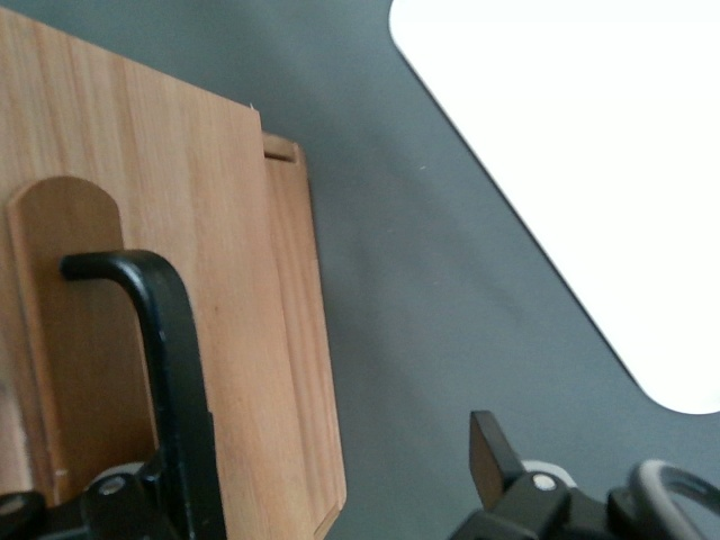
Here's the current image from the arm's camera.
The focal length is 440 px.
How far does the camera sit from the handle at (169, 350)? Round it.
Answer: ~11 centimetres.
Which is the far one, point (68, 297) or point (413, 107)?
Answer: Point (413, 107).
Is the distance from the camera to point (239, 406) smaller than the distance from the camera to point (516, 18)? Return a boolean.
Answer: True
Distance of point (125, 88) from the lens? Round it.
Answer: ~16 centimetres.
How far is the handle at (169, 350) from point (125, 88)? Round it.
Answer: ~11 centimetres.
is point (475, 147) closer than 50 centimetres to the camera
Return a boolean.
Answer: True
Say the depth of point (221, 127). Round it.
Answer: ~21 centimetres.
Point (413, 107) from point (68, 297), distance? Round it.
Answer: ~29 centimetres.
